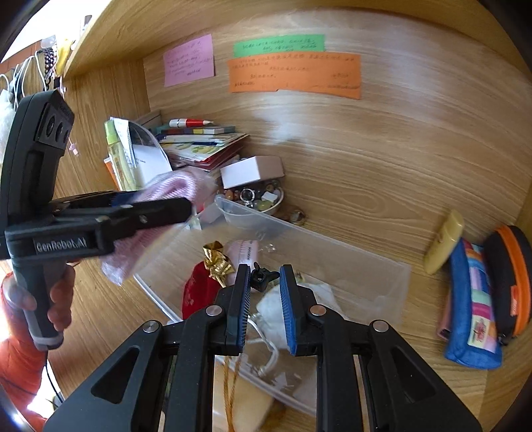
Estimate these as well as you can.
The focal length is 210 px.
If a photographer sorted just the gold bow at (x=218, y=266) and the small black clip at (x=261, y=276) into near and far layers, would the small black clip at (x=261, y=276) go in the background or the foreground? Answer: The foreground.
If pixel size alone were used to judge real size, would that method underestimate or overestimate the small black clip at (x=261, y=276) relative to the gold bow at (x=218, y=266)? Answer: Overestimate.
